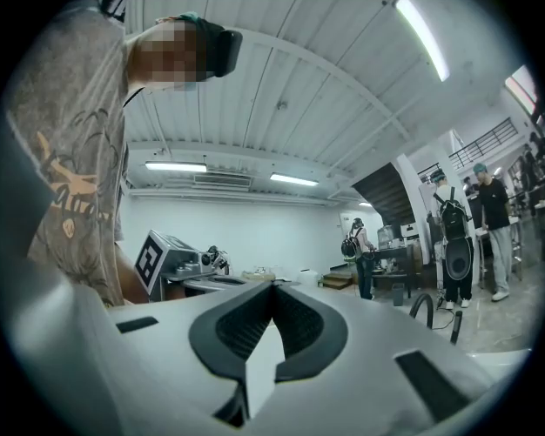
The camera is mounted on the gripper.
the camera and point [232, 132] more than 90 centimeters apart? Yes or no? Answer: yes
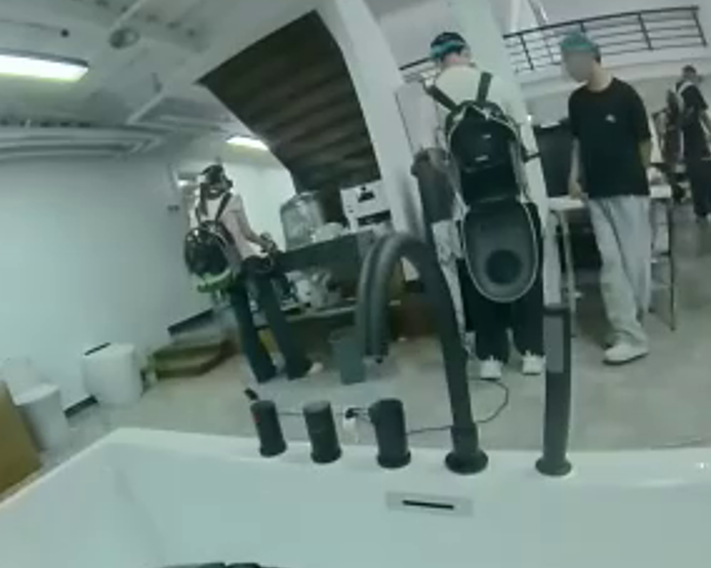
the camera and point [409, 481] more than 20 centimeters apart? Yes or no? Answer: yes
